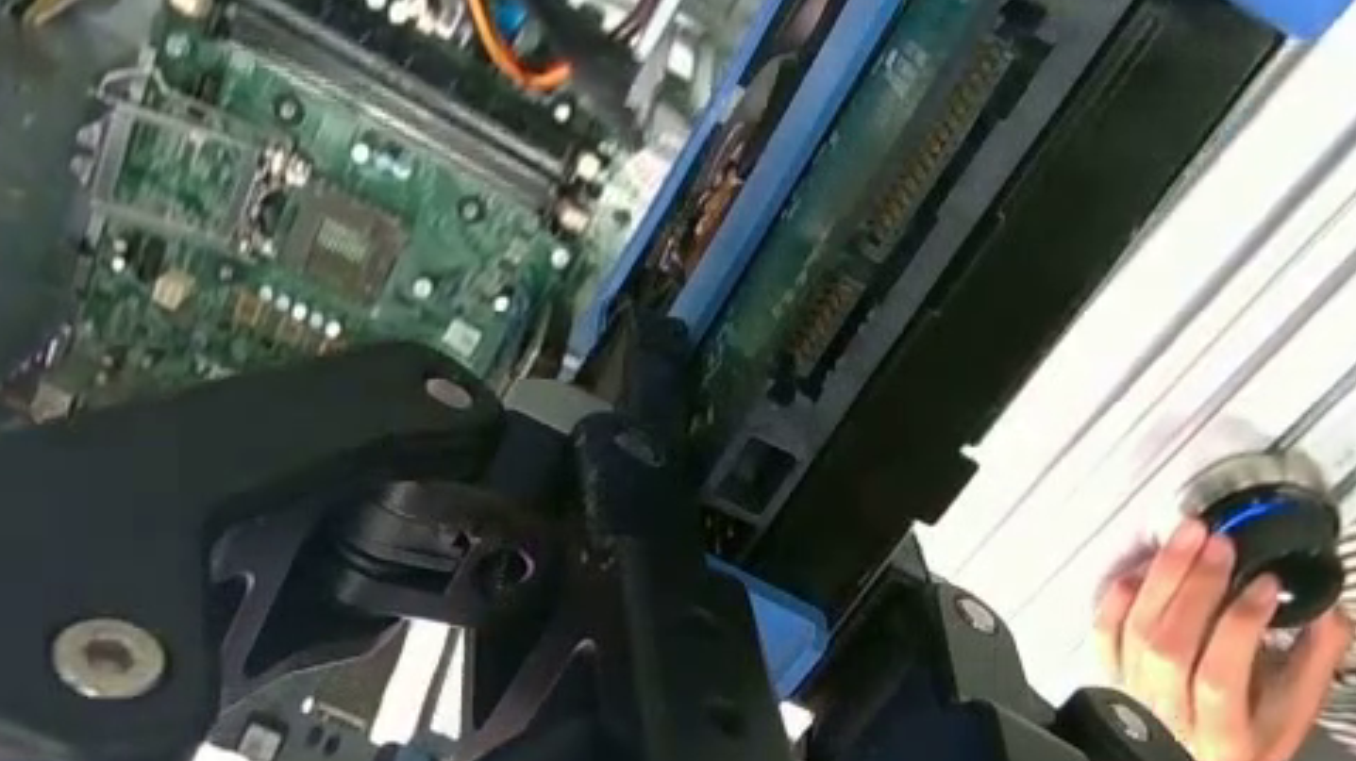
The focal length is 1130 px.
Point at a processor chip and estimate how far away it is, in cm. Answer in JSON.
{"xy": [346, 244], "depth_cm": 44.2}
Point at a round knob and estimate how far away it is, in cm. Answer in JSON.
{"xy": [1272, 504], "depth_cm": 47.4}
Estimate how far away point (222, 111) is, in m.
0.412
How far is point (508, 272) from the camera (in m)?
0.445
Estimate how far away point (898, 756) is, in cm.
11.0
